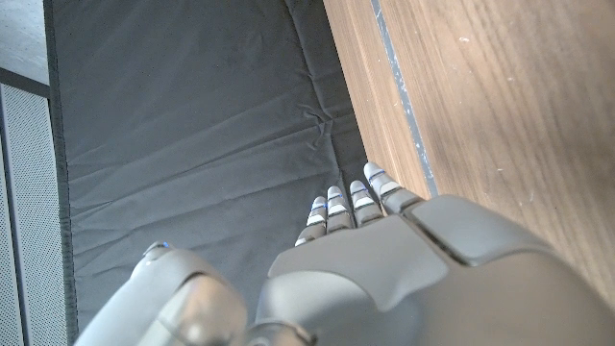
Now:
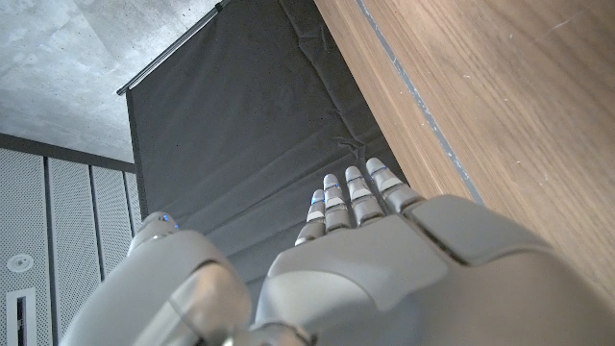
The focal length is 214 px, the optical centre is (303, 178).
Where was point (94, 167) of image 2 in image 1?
[4, 86]
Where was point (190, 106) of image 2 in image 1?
[132, 29]
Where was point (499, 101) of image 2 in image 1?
[499, 80]
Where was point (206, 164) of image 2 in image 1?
[145, 108]
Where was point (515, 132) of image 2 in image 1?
[509, 128]
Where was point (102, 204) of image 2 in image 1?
[14, 134]
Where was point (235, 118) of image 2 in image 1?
[188, 58]
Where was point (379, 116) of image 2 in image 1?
[353, 90]
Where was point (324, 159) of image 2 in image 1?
[286, 127]
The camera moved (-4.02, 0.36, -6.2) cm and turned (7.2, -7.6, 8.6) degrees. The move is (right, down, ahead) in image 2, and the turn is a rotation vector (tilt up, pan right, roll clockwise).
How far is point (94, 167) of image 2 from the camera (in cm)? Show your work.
In image 1: (4, 86)
Lens distortion: small, but non-square pixels can throw off triangulation
Depth ~ 122.8 cm
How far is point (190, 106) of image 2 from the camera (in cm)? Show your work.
In image 1: (132, 29)
Lens distortion: small, but non-square pixels can throw off triangulation
Depth ~ 77.9 cm
